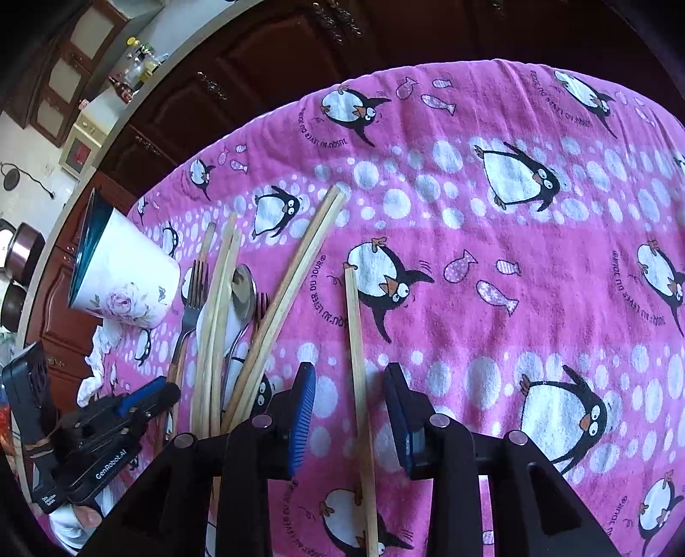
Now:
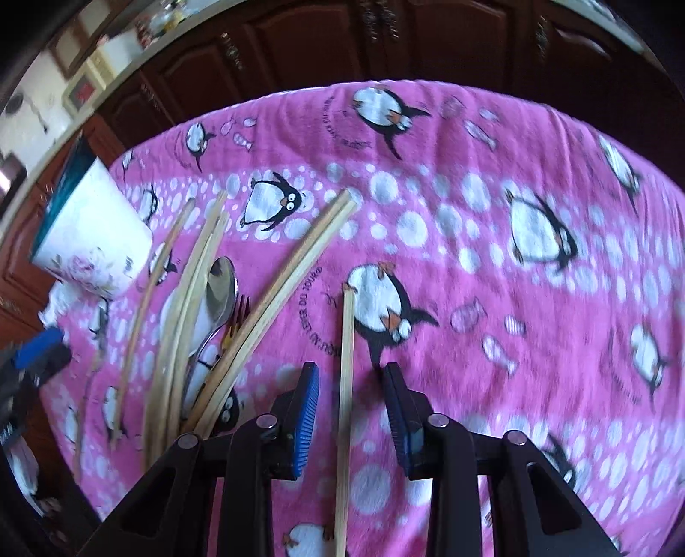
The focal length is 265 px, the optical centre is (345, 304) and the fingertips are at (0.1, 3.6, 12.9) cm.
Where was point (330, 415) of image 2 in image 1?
[347, 380]
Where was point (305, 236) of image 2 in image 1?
[306, 232]
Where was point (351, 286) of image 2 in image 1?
[351, 264]
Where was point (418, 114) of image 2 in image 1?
[379, 102]
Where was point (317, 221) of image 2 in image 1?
[314, 218]
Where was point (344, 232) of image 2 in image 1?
[339, 221]
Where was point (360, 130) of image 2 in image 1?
[333, 130]
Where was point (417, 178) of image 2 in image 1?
[393, 159]
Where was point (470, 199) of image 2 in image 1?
[443, 164]
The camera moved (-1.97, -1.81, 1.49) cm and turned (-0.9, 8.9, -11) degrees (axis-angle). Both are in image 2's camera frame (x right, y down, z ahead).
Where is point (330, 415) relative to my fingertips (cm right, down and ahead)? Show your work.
Match in image 1: (347, 380)
Lens distortion: too large to triangulate
Depth ≈ 11.9 cm
Right of the camera ≈ -0.7 cm
Down from the camera ≈ 5.3 cm
From the fingertips = (right, down, depth) − fingertips = (-0.7, 5.3, 11.9) − (0.1, 3.6, 12.9) = (-0.8, 1.7, -1.0) cm
Between the fingers? maybe
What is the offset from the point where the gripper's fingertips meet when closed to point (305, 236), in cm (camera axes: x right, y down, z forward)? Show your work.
Match in image 1: (306, 232)
Lens distortion: small
Corrected for the turn = (306, 232) rotated by (0.9, -8.9, 11) degrees = (278, 215)
Shift in x = 278 − 305 = -27 px
Pixels from centre = 278 − 345 = -67 px
Depth = (focal length × move right − pixels from centre × move ahead) / shift = (265 × (-1.97) − (-67) × 1.49) / (-27) = (-522.05 − (-99.83)) / (-27) = -422.22 / (-27) = 15.6 cm
Right of the camera ≈ -2.4 cm
Down from the camera ≈ -4.2 cm
From the fingertips = (right, down, depth) − fingertips = (-2.4, -4.2, 15.6) − (0.1, 3.6, 12.9) = (-2.5, -7.8, 2.7) cm
Between the fingers? no
